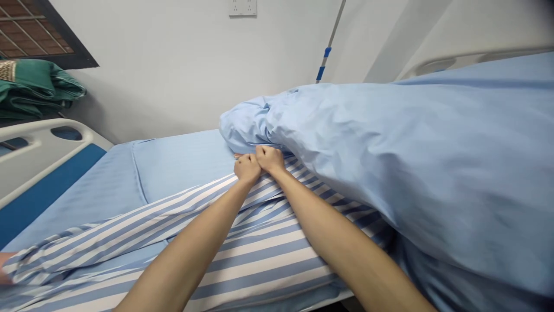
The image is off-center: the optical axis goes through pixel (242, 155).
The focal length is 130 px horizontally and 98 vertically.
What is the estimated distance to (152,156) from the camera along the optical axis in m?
0.680

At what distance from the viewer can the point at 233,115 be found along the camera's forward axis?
491mm

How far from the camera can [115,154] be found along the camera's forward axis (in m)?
0.725

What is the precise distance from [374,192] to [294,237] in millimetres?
165

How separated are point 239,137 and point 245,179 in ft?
0.810

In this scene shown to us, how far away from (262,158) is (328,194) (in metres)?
0.184

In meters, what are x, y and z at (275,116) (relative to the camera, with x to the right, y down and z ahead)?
(0.085, -0.133, 0.345)

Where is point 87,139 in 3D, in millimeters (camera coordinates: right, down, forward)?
(-789, -111, 683)

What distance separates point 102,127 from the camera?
3.946ft

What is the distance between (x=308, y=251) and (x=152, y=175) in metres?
0.607

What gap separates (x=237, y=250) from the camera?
0.241 meters

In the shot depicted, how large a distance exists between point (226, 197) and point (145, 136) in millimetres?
1512

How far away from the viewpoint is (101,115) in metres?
1.135

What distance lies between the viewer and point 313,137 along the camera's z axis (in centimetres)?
24.7

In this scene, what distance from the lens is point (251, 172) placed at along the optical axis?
323 mm

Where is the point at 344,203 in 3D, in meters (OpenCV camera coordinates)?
(0.215, 0.132, 0.282)

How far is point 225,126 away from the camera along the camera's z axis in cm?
51.7

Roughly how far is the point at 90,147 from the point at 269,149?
0.930 m
